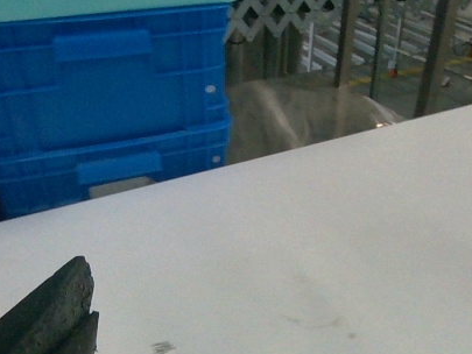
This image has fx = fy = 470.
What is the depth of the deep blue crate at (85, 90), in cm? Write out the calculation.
Real size: about 15.4 cm
Edge pixels: (84, 16), (87, 144)
Apparent size = sqrt((87 - 84)^2 + (144 - 16)^2) = 128 px
Depth = focal length * real size / apparent size = 470 * 15.4 / 128 = 56.5 cm
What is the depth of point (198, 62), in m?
0.594
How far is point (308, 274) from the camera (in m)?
0.469
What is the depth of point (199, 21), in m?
0.568
